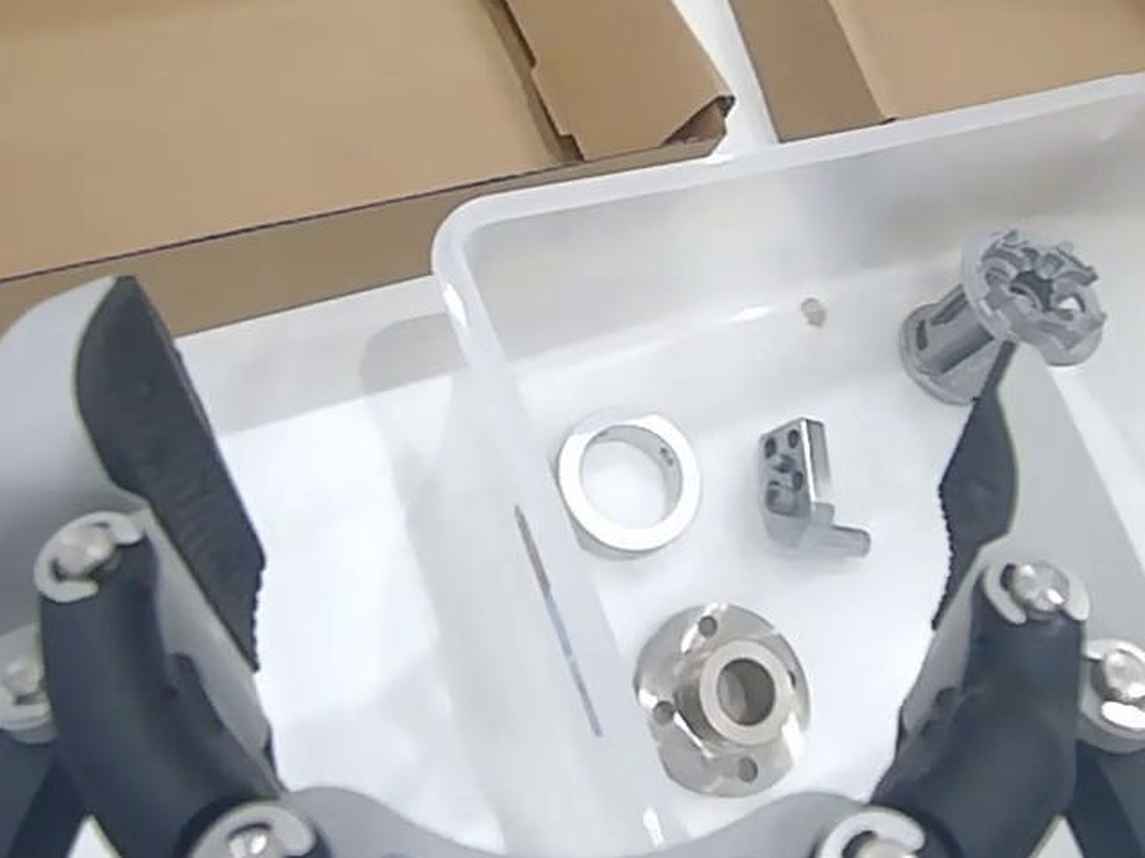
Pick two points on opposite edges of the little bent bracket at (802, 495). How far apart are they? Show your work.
True span ≈ 4.7 cm
Endpoints: (775, 428), (827, 556)
Span in pixels = √((827 − 775)² + (556 − 428)²) = 138 px
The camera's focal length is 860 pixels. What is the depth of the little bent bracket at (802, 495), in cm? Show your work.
Distance = focal length × true span / span in pixels = 860 × 4.7 / 138 = 29.3 cm
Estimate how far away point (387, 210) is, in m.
0.266
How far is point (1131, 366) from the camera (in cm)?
35.1
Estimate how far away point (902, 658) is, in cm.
29.3
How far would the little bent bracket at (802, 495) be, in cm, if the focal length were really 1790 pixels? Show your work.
Distance = focal length × true span / span in pixels = 1790 × 4.7 / 138 = 61.0 cm
